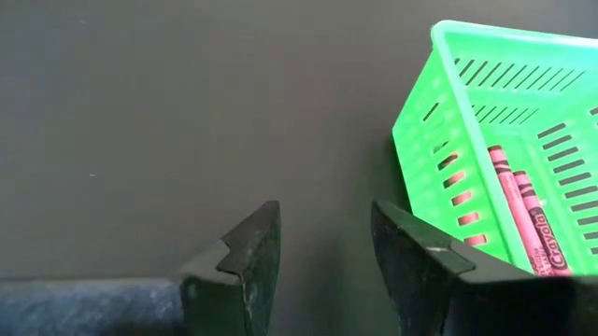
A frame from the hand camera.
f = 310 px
To line the gripper up with the pink-red crayon @ x=551, y=246, it should move 10.5 cm right and 2.6 cm down.
In the pointing direction, the distance still to close between the jaws and the pink-red crayon @ x=551, y=246 is 2.1 cm.
